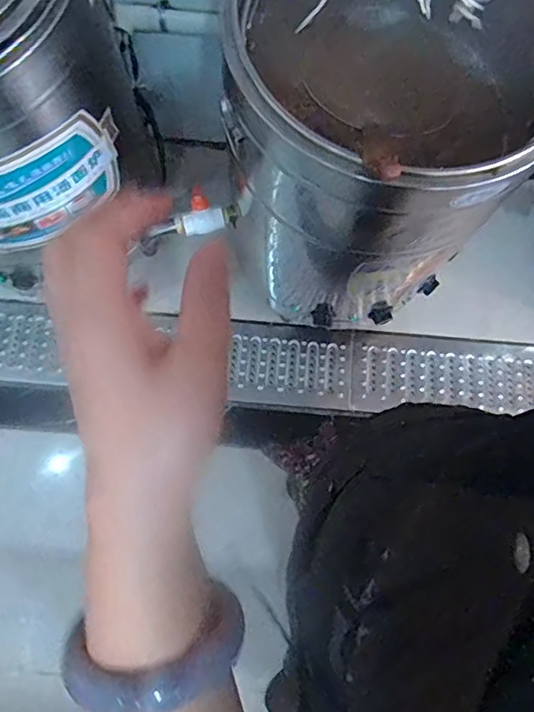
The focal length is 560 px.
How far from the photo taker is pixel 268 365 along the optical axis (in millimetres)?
1415

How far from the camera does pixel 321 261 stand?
1216 mm

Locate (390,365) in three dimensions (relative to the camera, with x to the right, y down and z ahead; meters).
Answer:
(0.312, 0.022, 1.424)

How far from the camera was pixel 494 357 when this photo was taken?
143.6 centimetres

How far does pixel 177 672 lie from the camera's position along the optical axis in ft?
0.750

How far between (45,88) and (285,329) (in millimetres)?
808

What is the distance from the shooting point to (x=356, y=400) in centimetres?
141.1

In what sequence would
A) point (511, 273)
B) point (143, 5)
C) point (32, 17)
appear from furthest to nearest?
point (511, 273) > point (143, 5) > point (32, 17)

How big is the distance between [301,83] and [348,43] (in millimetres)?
95

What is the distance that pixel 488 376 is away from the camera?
1.429 m

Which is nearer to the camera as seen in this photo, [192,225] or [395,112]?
[395,112]

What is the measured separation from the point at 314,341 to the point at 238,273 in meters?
0.256

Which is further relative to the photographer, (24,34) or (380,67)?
(380,67)

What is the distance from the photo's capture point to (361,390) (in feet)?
4.637

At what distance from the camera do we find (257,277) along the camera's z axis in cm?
139.2

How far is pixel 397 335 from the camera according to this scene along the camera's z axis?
1436mm

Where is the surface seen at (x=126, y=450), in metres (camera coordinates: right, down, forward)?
(-0.051, 0.034, 0.210)

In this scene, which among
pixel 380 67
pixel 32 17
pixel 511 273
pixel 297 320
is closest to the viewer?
pixel 32 17

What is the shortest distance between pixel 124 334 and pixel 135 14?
1116 millimetres

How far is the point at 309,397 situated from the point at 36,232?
2.398 ft

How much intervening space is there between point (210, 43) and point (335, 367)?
0.792m

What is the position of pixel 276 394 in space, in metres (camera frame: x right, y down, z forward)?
(0.023, 0.092, 1.400)

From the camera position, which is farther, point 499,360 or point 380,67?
point 499,360
